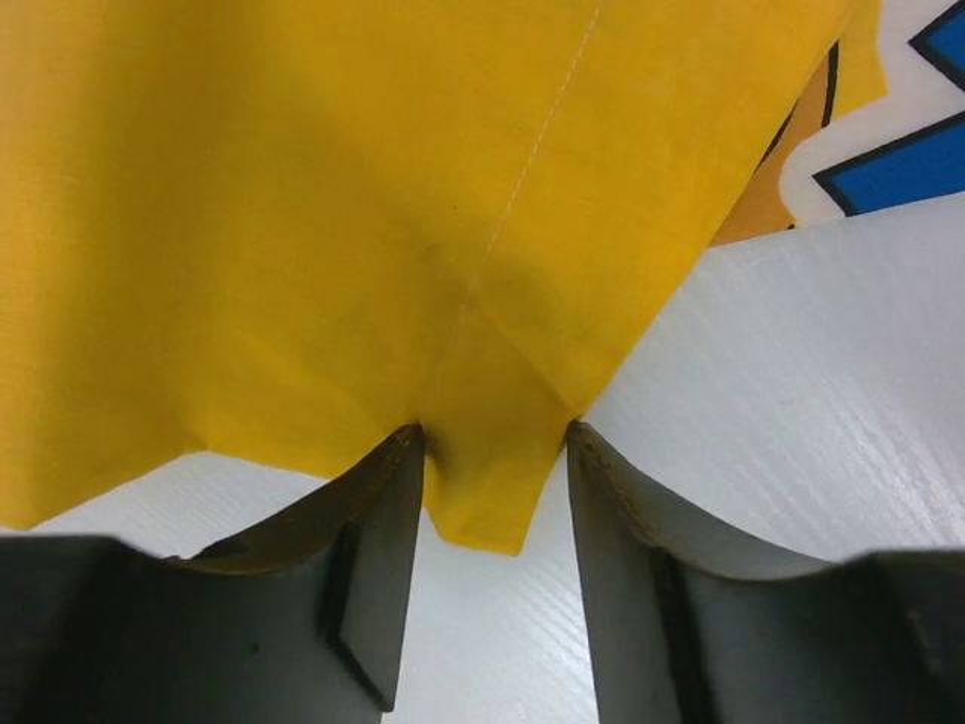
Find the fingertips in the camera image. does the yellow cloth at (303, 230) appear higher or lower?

higher

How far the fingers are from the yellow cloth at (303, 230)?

around 2.6 in

